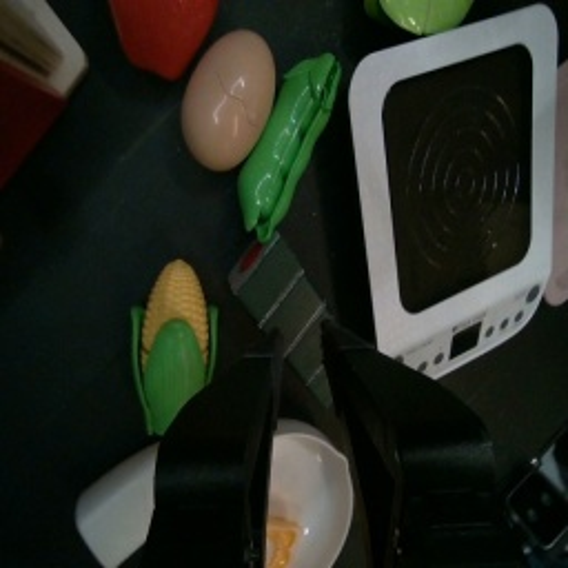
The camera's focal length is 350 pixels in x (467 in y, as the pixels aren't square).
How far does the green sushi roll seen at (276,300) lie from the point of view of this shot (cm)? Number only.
20
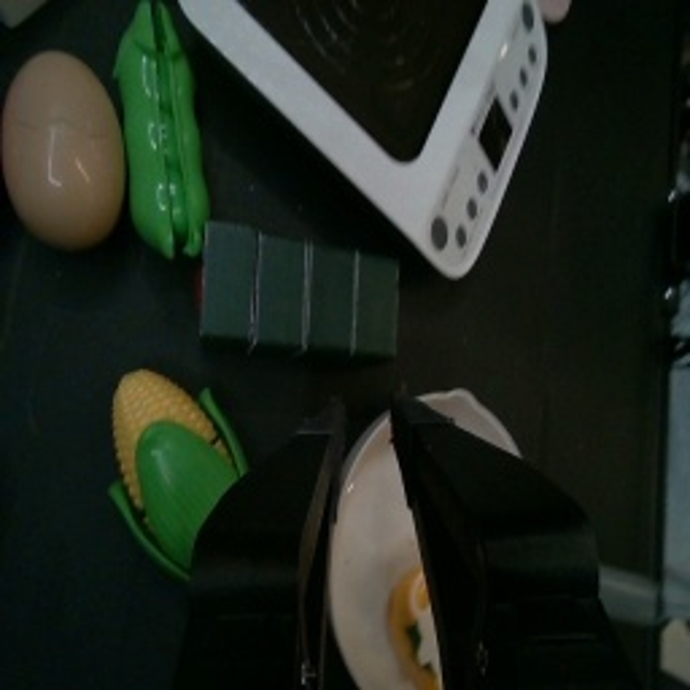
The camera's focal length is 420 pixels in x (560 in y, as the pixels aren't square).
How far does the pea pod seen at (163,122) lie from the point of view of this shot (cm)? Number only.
17
